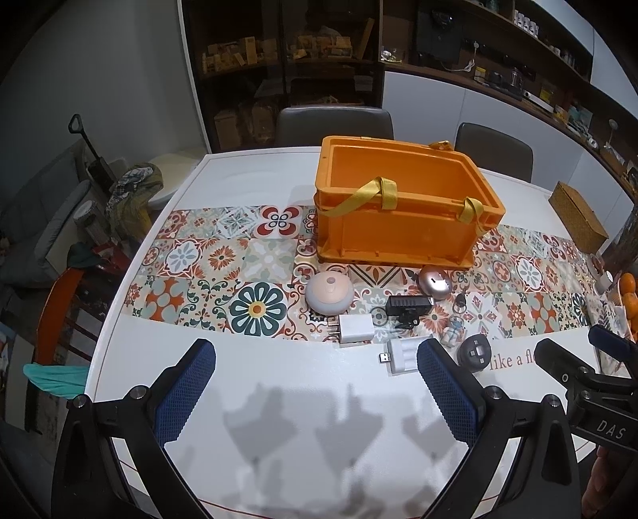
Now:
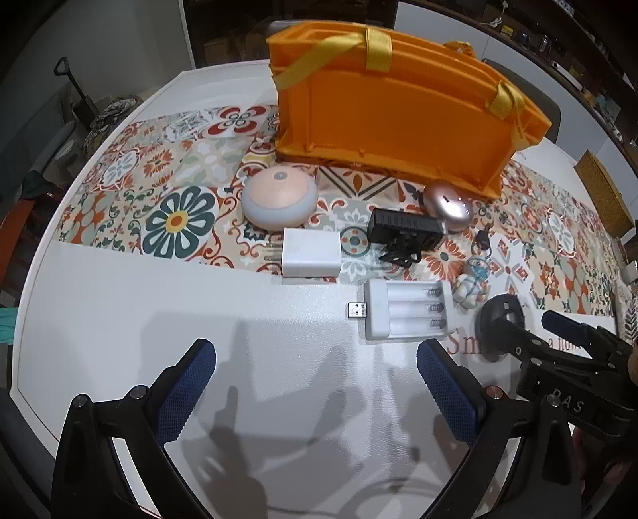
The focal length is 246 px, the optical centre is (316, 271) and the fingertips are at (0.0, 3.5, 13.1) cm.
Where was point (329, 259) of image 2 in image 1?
[367, 331]
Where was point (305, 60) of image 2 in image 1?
[344, 204]
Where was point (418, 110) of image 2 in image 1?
[413, 226]
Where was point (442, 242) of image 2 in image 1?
[432, 308]
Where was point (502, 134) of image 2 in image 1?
[469, 228]
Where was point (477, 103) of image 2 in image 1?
[451, 215]
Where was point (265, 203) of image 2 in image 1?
[325, 300]
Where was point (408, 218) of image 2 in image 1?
[410, 300]
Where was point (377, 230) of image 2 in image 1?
[392, 309]
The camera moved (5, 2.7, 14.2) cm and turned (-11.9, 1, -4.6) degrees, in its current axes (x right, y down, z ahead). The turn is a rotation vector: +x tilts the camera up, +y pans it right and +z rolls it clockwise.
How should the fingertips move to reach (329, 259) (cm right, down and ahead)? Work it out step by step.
Match in image 1: (367, 331)
Lens distortion: too large to triangulate
Depth ≈ 18.8 cm
Right of the camera = (x - centre x) * depth / focal length = (329 - 316) * 18.8 / 246 = 1.0 cm
Down from the camera = (y - centre y) * depth / focal length = (259 - 271) * 18.8 / 246 = -0.9 cm
Offset = (right, down, depth) - fingertips = (1.0, -0.9, 18.8) - (0.0, 3.5, 13.1) = (1.0, -4.4, 5.7) cm
Would the fingertips close on that exact spot? no
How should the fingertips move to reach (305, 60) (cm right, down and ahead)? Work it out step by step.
Match in image 1: (344, 204)
Lens distortion: too large to triangulate
Depth ≈ 14.4 cm
Right of the camera ≈ -0.8 cm
Down from the camera ≈ -17.2 cm
Offset = (right, down, depth) - fingertips = (-0.8, -17.2, 14.4) - (0.0, 3.5, 13.1) = (-0.8, -20.7, 1.3) cm
Would the fingertips close on that exact spot? no
